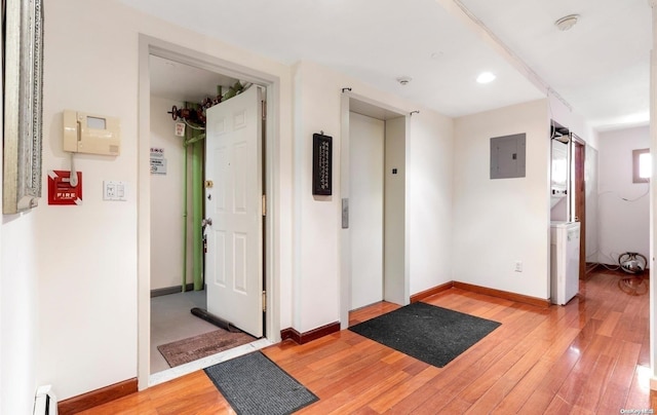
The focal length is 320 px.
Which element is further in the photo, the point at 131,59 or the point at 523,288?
the point at 523,288

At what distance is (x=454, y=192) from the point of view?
4.14m

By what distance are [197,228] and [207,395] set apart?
2535 mm

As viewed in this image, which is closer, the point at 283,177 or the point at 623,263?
the point at 283,177

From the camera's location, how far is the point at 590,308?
331 centimetres

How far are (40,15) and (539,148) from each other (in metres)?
3.98

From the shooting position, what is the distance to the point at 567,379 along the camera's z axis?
1.99 m

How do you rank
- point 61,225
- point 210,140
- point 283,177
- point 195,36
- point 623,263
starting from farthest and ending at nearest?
point 623,263
point 210,140
point 283,177
point 195,36
point 61,225

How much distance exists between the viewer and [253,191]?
2541 millimetres

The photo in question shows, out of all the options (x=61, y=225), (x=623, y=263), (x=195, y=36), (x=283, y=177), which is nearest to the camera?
(x=61, y=225)

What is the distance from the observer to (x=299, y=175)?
2500 mm

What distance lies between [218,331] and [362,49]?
2581mm

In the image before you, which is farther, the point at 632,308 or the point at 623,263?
the point at 623,263

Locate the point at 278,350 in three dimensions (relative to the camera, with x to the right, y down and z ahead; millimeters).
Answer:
(-374, 1077, 2379)

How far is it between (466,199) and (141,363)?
371 centimetres

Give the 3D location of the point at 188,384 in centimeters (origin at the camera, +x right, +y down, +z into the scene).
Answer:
(-86, 109, 194)

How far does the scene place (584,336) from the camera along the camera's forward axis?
8.60ft

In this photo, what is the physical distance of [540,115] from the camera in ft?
11.1

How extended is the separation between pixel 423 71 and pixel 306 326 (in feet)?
7.65

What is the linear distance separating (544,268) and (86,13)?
431 cm

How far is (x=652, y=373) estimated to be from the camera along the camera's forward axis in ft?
6.23

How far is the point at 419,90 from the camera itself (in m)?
3.16

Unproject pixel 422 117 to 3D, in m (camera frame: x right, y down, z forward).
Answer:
(1.08, -1.04, 3.65)
